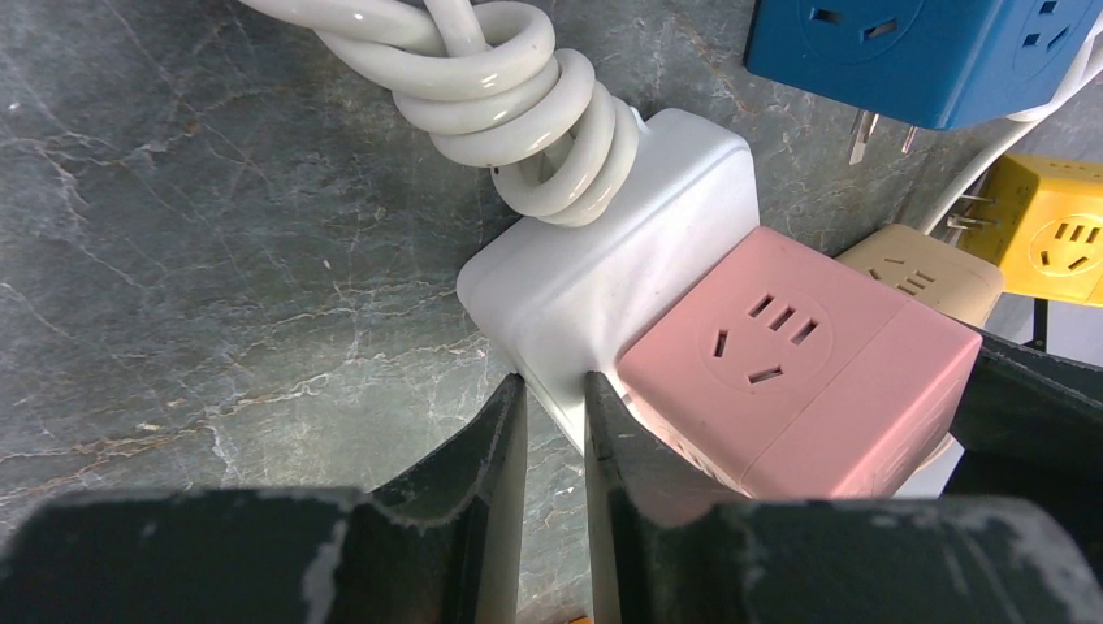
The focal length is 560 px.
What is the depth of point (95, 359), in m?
0.106
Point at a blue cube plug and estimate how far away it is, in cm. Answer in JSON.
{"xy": [943, 64], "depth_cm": 11.8}
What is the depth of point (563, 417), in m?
0.147
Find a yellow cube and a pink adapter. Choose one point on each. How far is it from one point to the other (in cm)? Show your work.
Yellow cube: at (1039, 237), depth ≈ 26.7 cm
Pink adapter: at (794, 376), depth ≈ 12.8 cm
Difference in the image plane ≈ 18.4 cm
Depth difference = 26.7 - 12.8 = 13.9 cm
Total distance = √(difference in the image plane² + depth difference²) = √(18.4² + 13.9²) = 23.1 cm
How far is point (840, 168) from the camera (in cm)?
22.2
